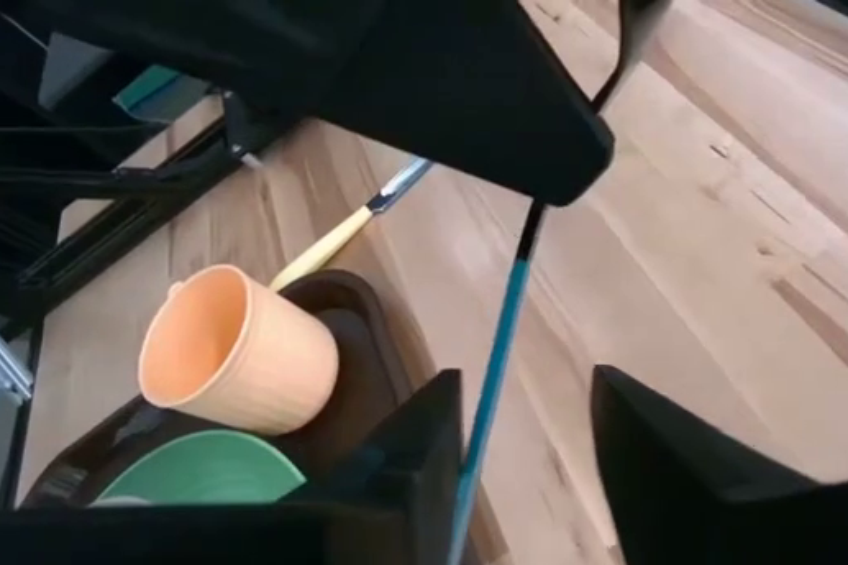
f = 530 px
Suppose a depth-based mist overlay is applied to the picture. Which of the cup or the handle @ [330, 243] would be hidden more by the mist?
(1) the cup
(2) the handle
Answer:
(2) the handle
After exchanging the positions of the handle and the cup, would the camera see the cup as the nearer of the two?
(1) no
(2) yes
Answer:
(1) no
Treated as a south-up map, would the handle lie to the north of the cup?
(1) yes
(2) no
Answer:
(2) no
